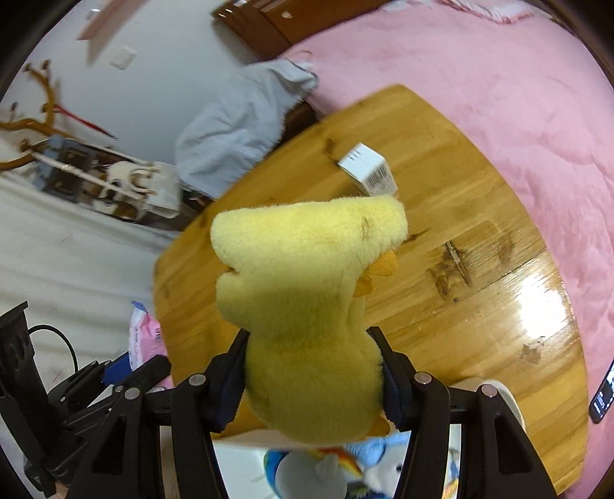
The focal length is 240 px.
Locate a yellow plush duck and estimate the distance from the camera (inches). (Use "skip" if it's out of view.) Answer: column 307, row 292, 3.1 in
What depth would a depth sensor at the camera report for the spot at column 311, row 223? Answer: It's roughly 3.0 in from the lens.
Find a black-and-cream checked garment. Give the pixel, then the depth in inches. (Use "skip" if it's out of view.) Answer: skip
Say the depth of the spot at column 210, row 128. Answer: Depth: 24.7 in.
